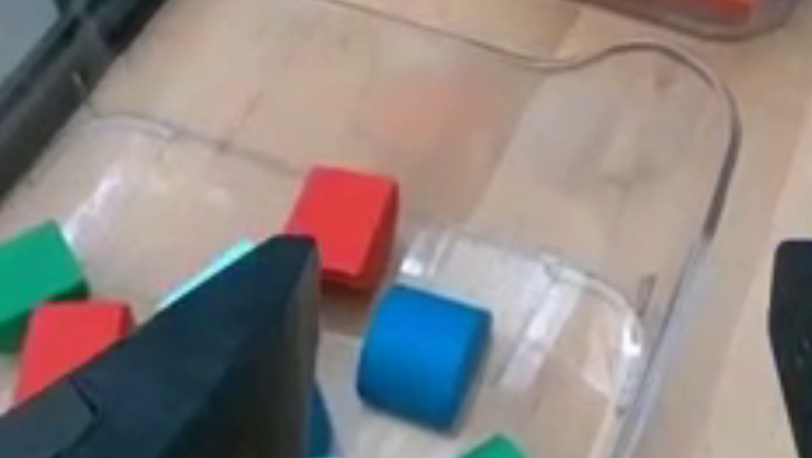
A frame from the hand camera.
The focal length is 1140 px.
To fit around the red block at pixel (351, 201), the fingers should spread three centimetres.
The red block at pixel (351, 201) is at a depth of thirty-six centimetres.
